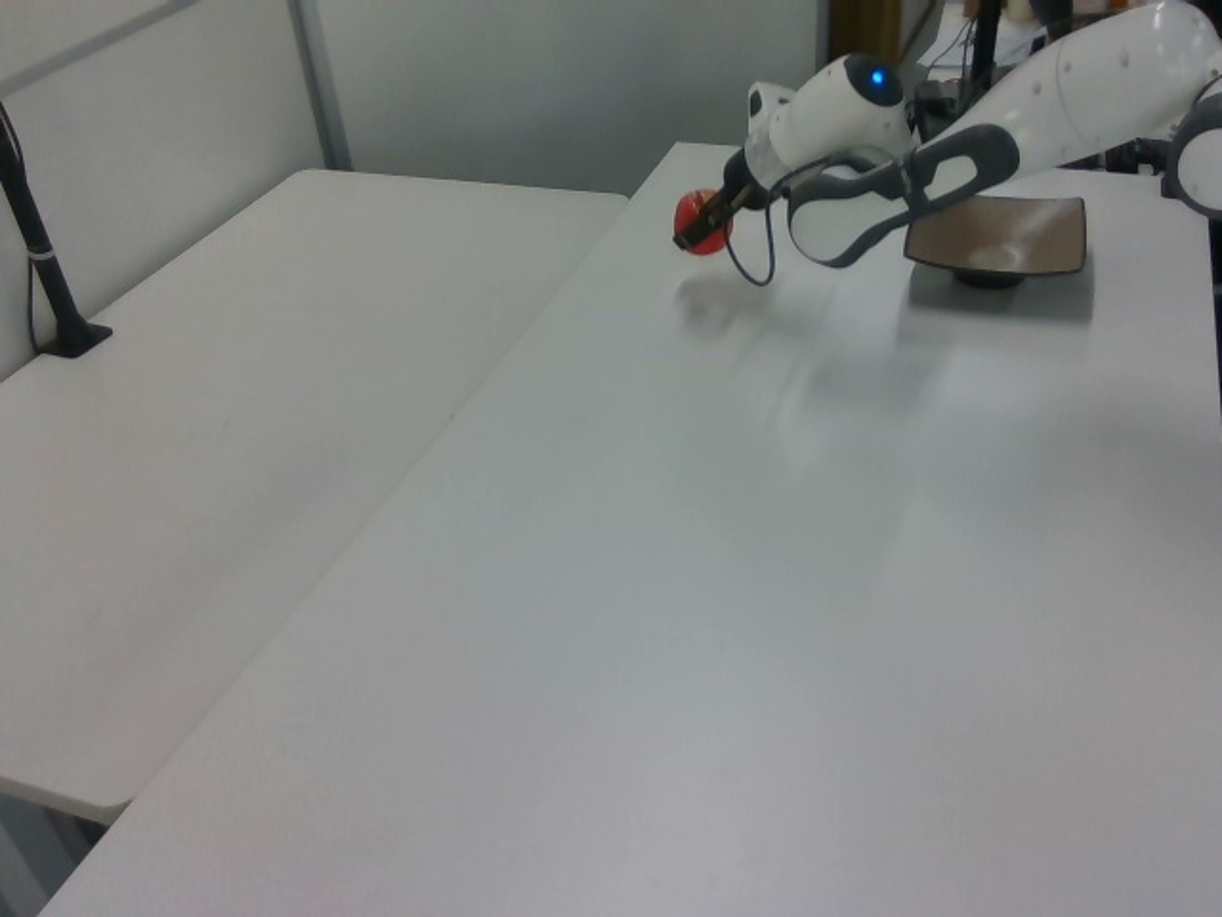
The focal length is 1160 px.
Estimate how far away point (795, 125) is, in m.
1.252
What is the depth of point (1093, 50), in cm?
101.1
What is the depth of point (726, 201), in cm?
138.8
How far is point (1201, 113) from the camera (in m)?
0.932
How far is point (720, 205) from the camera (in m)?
1.393
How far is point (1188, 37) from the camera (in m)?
0.967
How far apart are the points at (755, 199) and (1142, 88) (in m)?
0.471
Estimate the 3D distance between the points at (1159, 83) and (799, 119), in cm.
37.6
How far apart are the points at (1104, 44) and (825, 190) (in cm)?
28.9
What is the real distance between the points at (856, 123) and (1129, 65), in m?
0.289
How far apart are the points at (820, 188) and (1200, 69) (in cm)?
35.9
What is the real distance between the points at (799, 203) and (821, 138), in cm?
8.5
